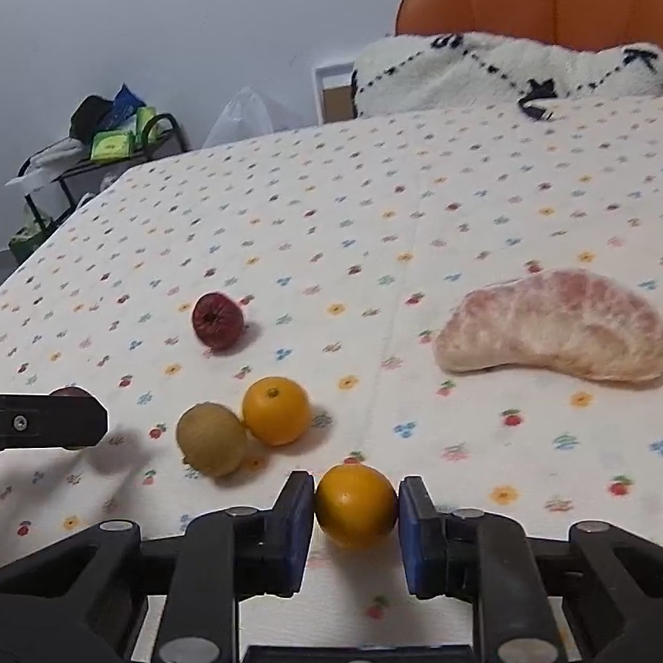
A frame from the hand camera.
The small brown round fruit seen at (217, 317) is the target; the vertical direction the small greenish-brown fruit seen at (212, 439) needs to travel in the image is up.
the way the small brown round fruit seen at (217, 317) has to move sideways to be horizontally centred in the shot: right.
